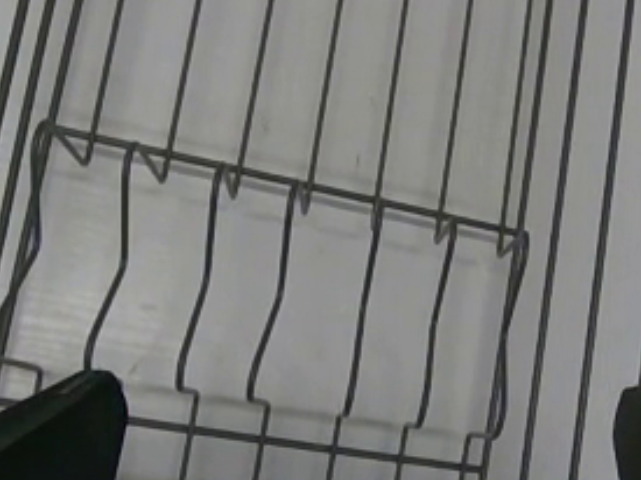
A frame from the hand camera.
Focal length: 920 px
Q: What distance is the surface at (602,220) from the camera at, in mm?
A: 459 mm.
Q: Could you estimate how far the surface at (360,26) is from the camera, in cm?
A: 43.9 cm.
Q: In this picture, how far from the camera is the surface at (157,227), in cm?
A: 40.2 cm.
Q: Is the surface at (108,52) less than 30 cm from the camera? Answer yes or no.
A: No.
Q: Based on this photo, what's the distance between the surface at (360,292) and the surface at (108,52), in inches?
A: 6.0 in.
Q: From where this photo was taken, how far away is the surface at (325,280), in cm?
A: 41.7 cm.
